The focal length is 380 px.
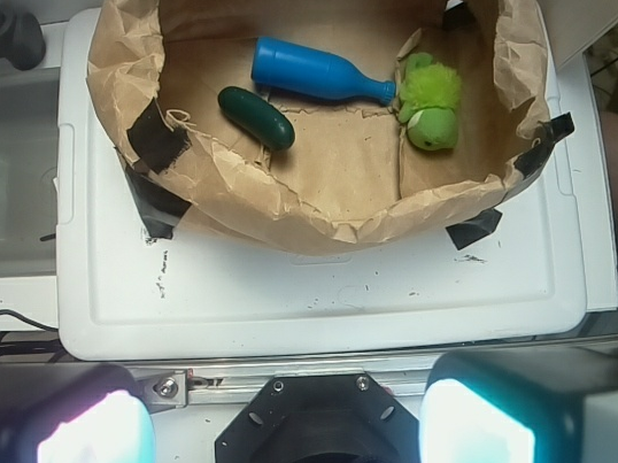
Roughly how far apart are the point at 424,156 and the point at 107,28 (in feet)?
0.769

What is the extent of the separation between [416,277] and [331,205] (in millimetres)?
87

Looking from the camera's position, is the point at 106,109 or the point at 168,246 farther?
the point at 168,246

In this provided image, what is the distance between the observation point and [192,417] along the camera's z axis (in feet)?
0.900

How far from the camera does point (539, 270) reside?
313 mm

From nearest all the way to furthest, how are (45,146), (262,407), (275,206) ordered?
(275,206) < (262,407) < (45,146)

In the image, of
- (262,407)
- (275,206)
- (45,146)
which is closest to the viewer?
(275,206)

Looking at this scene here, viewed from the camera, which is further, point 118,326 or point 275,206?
point 118,326

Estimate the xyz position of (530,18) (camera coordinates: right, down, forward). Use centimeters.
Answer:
(12.5, -11.9, 21.5)

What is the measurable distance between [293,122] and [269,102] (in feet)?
0.083

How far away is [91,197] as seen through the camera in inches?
11.28

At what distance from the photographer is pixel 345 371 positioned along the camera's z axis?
283 mm

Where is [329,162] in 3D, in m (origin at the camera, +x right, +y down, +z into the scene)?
(0.016, -0.055, 0.310)

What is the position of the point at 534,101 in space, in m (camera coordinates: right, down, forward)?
(0.121, -0.070, 0.209)

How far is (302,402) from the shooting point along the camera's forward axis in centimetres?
26.0

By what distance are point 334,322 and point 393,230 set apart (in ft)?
0.439

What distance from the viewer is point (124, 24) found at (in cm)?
19.8

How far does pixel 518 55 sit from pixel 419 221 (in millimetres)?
121

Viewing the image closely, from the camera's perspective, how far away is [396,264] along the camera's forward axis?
30.1cm

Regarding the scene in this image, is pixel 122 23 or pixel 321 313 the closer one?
pixel 122 23

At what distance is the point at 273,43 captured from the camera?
283 mm

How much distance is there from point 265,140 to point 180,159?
0.363 feet

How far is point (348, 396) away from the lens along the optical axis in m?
0.264
